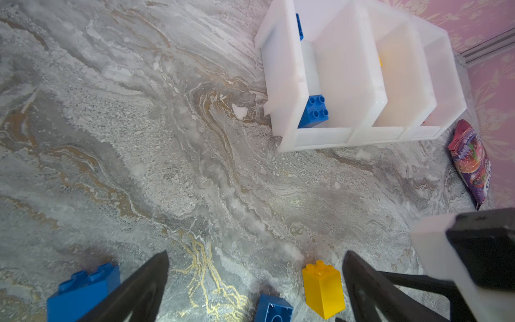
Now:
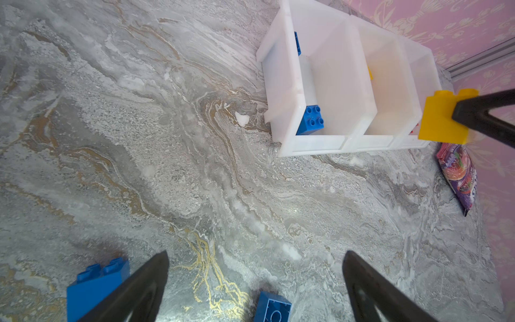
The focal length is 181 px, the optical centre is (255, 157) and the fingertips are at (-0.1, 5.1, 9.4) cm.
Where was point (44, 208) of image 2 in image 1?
[25, 212]
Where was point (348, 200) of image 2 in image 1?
[354, 196]
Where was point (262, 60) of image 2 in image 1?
[261, 46]
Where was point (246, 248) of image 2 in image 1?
[245, 249]
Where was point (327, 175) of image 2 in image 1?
[332, 170]
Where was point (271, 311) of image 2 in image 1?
[272, 316]
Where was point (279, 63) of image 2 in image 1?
[279, 49]
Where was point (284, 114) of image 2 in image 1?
[285, 106]
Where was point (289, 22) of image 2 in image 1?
[290, 2]
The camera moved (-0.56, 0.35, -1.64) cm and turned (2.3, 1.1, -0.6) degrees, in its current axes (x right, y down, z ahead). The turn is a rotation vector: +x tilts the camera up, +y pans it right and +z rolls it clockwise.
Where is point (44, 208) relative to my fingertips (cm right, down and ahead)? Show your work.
In image 1: (25, 212)
Lens distortion: small
Corrected for the turn = (25, 212) rotated by (-2.3, -1.1, 0.6) degrees = (12, 219)
Shift in x = 12 − 44 = -32 px
Pixels from centre = 12 − 255 = -243 px
Depth = (focal length × move right − pixels from centre × move ahead) ÷ shift = (181 × (-0.56) − (-243) × (-1.64)) ÷ (-32) = (-101.36 − 398.52) ÷ (-32) = -499.88 ÷ (-32) = 15.6 cm
Right of the camera ≈ -18.2 cm
Down from the camera ≈ 4.1 cm
From the fingertips = (right, down, depth) − fingertips = (-18.2, 4.1, 15.6) − (-0.1, 5.1, 9.4) = (-18.1, -1.0, 6.2) cm
Between the fingers? no
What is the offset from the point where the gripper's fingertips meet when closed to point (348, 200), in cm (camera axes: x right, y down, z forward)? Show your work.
In image 1: (354, 196)
Lens distortion: small
Corrected for the turn = (354, 196) rotated by (-2.3, -1.1, 0.6) degrees = (350, 204)
Shift in y = 204 − 200 = 4 px, too small to triangulate
Depth by eye ≈ 30.2 cm
Right of the camera ≈ 15.5 cm
Down from the camera ≈ 6.6 cm
From the fingertips = (right, down, depth) − fingertips = (15.5, 6.6, 30.2) − (-0.1, 5.1, 9.4) = (15.6, 1.5, 20.8) cm
Between the fingers? no
